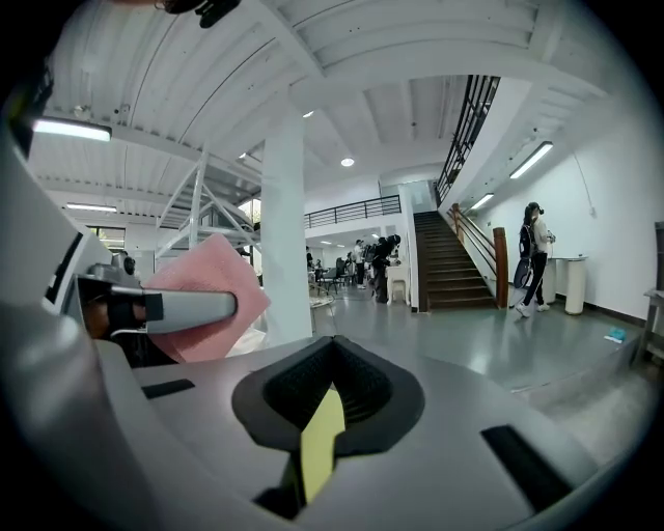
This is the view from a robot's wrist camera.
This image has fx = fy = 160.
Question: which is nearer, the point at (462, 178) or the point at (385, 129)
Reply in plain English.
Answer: The point at (462, 178) is closer to the camera.

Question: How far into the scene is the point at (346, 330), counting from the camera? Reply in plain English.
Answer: Roughly 2.01 meters from the viewpoint.

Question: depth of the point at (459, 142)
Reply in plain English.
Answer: 2.58 meters.

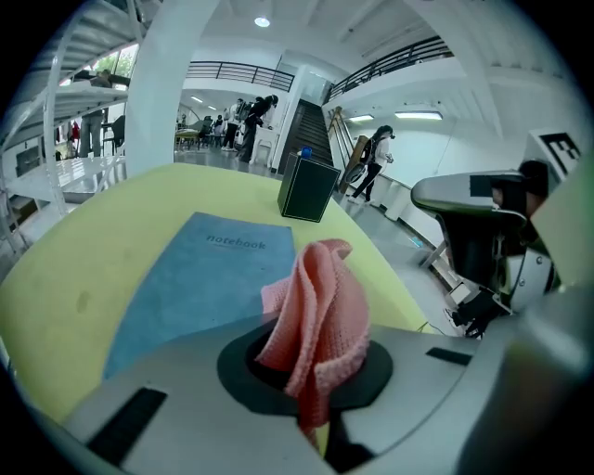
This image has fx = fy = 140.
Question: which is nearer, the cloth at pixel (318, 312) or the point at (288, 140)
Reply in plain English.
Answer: The cloth at pixel (318, 312) is closer to the camera.

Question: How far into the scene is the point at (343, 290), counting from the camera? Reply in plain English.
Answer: Roughly 0.08 meters from the viewpoint.

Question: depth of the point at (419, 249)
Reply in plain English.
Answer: 1.73 meters.

